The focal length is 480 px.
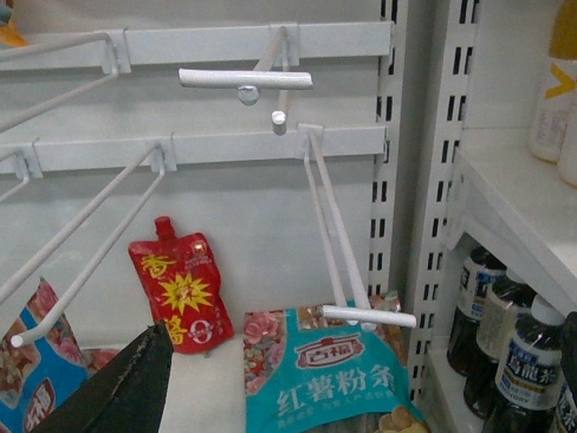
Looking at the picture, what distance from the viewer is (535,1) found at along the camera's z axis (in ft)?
1.493

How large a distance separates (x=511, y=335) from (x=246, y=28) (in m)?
0.373

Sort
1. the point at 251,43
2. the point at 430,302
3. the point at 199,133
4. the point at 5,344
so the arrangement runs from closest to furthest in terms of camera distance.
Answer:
the point at 5,344, the point at 251,43, the point at 199,133, the point at 430,302

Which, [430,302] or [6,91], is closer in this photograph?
[6,91]

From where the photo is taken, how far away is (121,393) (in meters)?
0.078

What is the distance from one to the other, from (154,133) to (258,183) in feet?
0.394

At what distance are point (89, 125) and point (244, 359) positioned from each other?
30.4cm

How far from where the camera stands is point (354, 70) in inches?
19.04

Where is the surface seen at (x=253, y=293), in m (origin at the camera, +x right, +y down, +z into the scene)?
(-0.043, 0.099, 0.603)

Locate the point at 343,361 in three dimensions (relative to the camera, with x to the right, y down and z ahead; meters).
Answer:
(0.060, 0.158, 0.509)

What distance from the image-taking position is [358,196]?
0.556 meters

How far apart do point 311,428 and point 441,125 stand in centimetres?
34.4

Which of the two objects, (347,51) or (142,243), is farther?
(142,243)

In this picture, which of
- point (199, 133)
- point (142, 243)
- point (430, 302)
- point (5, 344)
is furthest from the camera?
point (430, 302)

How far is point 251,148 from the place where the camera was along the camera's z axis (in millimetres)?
487

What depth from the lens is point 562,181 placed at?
0.433 meters

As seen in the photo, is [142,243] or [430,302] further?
[430,302]

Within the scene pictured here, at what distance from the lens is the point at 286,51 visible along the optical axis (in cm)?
43.4

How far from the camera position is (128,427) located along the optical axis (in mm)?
80

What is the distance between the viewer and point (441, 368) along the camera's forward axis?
2.070ft

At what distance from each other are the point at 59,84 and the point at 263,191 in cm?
22.2

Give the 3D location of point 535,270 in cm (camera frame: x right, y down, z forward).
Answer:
(19.0, 4.2, 35.4)

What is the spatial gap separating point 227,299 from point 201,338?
0.185 feet
